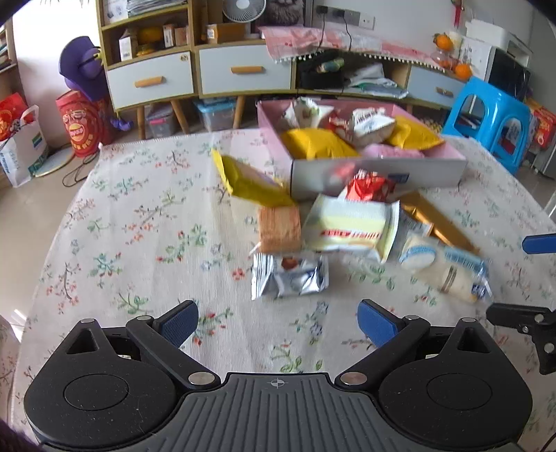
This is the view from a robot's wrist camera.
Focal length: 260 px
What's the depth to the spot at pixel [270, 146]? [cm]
31.3 cm.
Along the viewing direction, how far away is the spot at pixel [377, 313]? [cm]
11.2 cm.
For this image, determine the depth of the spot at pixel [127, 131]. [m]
1.076 m.
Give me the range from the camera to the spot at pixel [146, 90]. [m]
0.823 m.
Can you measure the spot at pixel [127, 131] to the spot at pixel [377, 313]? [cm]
139.4 cm.
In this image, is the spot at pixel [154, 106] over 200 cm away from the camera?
No.
